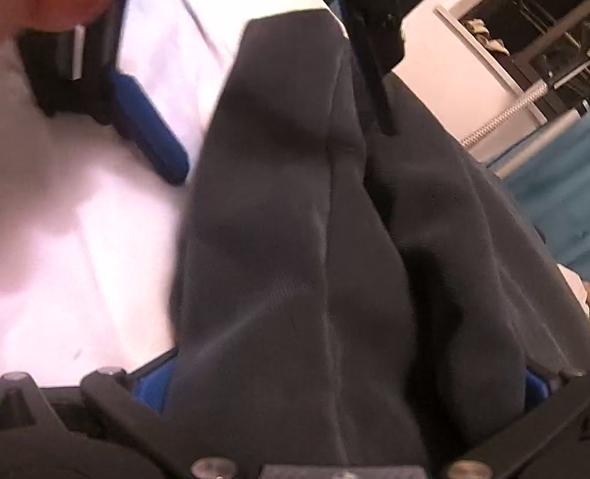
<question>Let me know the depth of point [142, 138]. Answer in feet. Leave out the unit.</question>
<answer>0.6</answer>
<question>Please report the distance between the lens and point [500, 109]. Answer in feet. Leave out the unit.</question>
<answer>4.7</answer>
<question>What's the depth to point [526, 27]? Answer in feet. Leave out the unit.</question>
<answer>4.7</answer>
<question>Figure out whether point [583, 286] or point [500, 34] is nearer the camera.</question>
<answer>point [583, 286]</answer>
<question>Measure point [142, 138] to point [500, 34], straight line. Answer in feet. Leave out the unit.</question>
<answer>5.9</answer>
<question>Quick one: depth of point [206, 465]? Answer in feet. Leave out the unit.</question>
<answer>0.2</answer>
